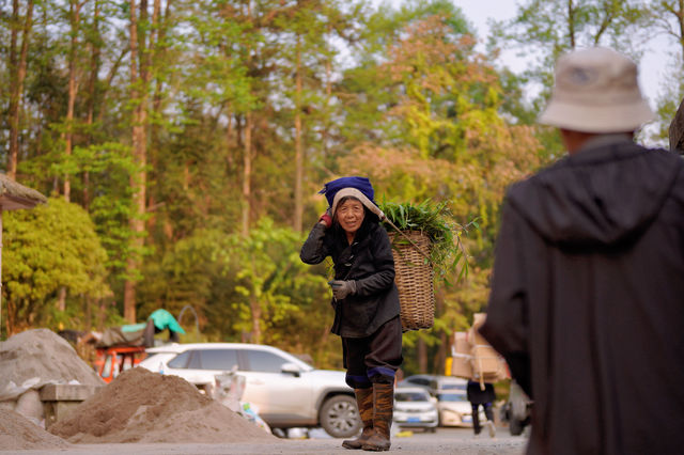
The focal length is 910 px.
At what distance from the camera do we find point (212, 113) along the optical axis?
4144 centimetres

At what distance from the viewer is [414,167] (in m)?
31.6

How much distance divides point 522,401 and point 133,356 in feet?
59.9

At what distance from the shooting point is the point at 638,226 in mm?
2473

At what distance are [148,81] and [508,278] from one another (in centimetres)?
3161

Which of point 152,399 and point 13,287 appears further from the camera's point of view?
point 13,287

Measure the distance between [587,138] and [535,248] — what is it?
1.29 ft

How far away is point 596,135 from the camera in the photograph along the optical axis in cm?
268

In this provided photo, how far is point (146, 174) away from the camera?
37.0 metres

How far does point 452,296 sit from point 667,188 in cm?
3211

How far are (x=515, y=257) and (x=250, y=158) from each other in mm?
38672

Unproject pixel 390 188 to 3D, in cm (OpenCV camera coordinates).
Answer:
(171, -138, 3222)

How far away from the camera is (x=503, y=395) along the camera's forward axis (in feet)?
152

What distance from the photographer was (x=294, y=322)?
1570 inches

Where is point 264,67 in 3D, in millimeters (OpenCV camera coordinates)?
(-3382, -6973, 39875)

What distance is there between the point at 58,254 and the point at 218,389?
14044 mm

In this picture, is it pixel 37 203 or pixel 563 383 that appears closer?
pixel 563 383

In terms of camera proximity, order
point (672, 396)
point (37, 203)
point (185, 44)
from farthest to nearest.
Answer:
point (185, 44)
point (37, 203)
point (672, 396)

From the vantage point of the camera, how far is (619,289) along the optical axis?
249 cm

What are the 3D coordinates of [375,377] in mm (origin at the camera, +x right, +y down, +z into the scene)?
(227, 1014, 6172)

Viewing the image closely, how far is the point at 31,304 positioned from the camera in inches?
1056

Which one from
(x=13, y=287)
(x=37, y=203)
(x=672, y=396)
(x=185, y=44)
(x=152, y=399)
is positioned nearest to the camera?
(x=672, y=396)
